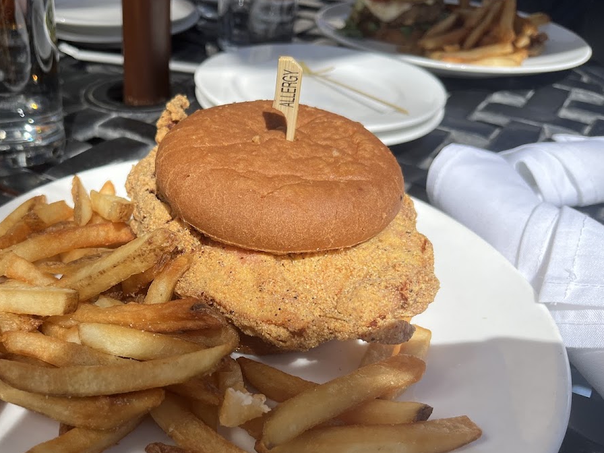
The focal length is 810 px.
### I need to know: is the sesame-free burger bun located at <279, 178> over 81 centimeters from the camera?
No

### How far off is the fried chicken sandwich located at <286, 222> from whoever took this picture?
34.2 centimeters

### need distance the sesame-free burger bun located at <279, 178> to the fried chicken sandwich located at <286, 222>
2.4 centimeters

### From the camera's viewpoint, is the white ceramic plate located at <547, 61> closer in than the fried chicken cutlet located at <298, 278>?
No

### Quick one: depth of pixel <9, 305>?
32.9 centimeters

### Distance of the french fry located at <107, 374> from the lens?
29.6 centimeters

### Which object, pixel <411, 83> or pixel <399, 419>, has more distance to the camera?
Pixel <411, 83>

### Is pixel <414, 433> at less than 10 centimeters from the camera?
No

